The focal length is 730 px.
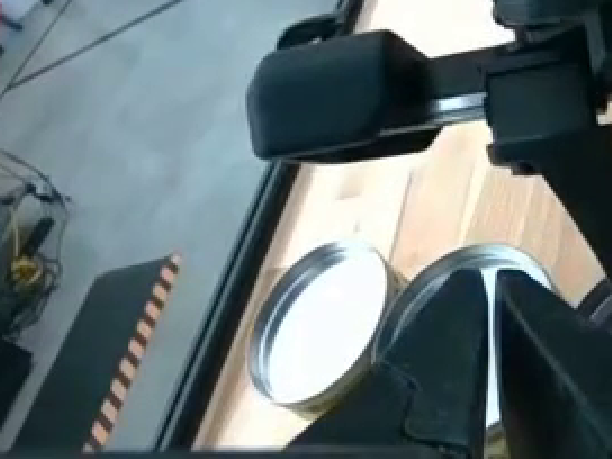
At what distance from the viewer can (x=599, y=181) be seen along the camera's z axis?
0.161 meters

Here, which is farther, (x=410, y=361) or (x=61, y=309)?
(x=61, y=309)

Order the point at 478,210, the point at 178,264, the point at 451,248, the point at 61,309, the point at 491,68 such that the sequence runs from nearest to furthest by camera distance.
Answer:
the point at 491,68 → the point at 478,210 → the point at 451,248 → the point at 178,264 → the point at 61,309

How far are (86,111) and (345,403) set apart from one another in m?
4.154

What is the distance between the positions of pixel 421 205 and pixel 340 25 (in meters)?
0.268

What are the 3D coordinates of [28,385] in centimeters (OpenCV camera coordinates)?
(-94.3, 53.5, 275.3)

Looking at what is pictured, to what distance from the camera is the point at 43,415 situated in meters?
2.460

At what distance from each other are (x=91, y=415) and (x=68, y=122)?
2.236 meters

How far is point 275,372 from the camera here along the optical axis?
0.949 ft

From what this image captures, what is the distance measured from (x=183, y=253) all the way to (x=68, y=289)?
2.134ft

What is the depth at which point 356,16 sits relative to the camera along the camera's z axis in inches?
28.02

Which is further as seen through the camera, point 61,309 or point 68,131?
point 68,131

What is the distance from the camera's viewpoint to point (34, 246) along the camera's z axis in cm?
334.1

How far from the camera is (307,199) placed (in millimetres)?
598

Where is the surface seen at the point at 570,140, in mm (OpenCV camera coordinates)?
(60, -20, 158)

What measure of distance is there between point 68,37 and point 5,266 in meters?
2.530

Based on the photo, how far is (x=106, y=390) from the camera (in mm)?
2277

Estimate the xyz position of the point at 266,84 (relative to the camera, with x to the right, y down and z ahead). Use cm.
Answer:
(-0.9, -3.5, 17.5)

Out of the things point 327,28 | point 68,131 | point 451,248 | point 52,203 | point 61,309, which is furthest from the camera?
point 68,131

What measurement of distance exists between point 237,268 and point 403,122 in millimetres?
417

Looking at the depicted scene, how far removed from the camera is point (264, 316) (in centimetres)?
30.6

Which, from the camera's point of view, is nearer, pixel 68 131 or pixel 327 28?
pixel 327 28

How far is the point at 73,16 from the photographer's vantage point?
5338 mm
